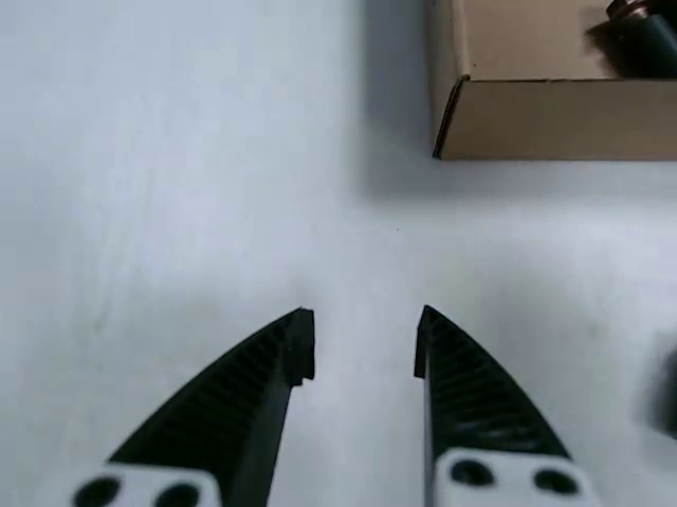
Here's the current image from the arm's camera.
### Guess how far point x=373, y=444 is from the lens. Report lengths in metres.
approx. 0.165m

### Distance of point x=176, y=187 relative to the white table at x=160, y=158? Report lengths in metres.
approx. 0.017m

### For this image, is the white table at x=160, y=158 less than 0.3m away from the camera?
yep

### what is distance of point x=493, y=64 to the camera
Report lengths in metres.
approx. 0.218m

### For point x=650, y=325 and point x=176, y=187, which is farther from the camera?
point x=176, y=187

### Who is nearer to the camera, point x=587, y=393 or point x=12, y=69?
point x=587, y=393

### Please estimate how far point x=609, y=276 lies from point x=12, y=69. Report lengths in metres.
approx. 0.285m

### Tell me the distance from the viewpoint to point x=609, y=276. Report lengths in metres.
approx. 0.184m

